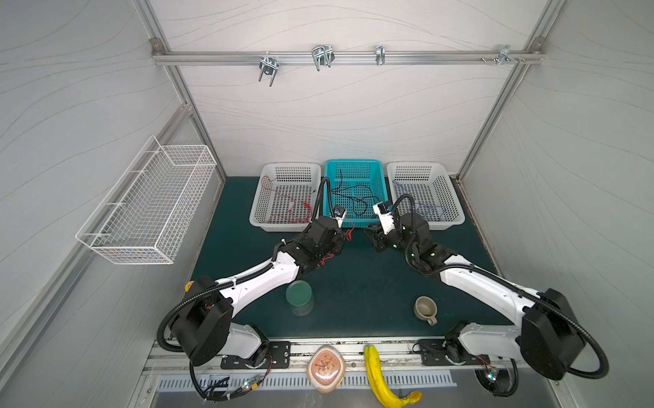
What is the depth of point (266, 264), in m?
0.531
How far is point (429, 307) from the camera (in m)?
0.826
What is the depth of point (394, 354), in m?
0.768
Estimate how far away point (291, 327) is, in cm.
82.6
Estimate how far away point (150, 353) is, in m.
0.759
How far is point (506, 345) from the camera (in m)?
0.517
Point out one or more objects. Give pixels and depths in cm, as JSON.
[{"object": "red cable in basket", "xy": [307, 205], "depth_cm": 111.8}, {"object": "blue cable", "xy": [441, 217], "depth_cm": 107.5}, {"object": "yellow banana", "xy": [374, 373], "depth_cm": 67.4}, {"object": "pink round toy dish", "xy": [327, 367], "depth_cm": 70.6}, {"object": "beige ceramic mug", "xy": [425, 307], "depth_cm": 84.2}, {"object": "green cylindrical container", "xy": [299, 297], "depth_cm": 75.8}]
